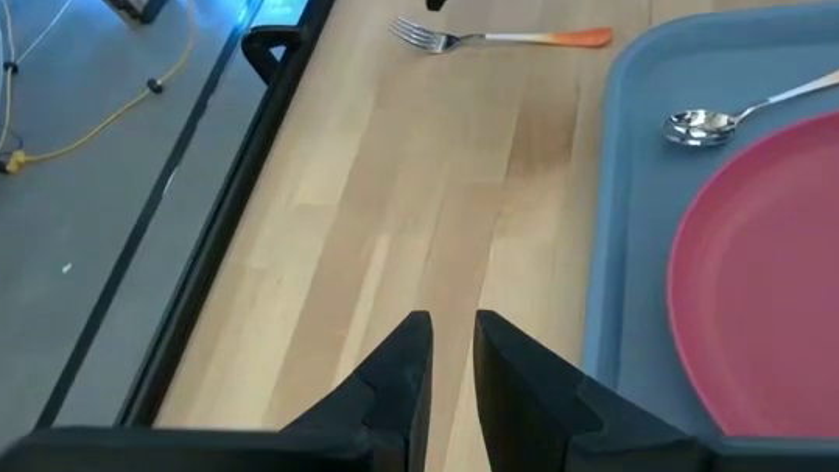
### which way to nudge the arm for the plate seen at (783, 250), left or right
Right

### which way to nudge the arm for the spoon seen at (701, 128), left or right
Right

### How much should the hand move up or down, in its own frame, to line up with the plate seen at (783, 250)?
Down: 0.050 metres

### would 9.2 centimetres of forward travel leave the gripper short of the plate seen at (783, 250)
Yes

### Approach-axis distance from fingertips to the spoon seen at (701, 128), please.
Approximately 0.266 metres

